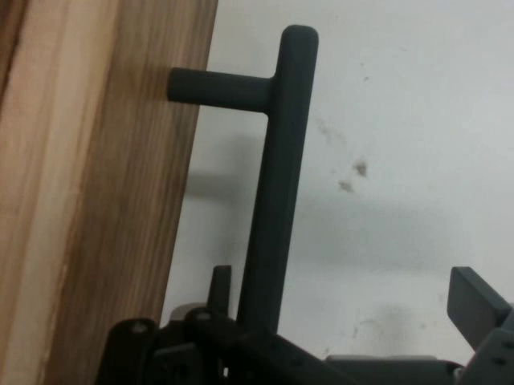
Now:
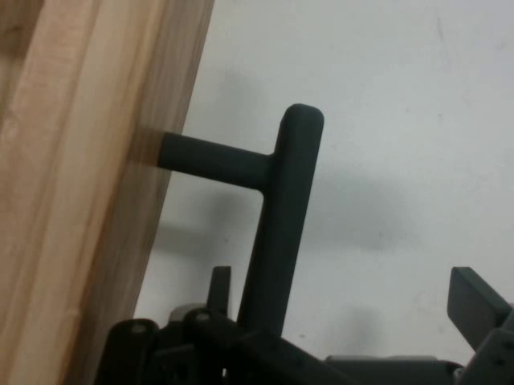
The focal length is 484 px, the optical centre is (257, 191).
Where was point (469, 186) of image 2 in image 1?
out of view
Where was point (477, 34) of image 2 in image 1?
out of view
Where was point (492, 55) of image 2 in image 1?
out of view
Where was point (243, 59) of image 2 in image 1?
out of view
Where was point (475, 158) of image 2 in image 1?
out of view
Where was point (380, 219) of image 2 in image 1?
out of view
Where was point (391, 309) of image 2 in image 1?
out of view
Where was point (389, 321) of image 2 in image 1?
out of view
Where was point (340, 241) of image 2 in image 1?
out of view
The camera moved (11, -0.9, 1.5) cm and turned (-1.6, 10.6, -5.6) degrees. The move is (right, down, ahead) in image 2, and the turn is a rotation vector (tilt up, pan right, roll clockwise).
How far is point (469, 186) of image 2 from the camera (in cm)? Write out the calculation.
In image 1: out of view, so can't triangulate
Depth by eye ~ 26.2 cm
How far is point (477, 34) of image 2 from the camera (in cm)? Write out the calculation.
In image 1: out of view, so can't triangulate
Depth by eye ~ 27.7 cm
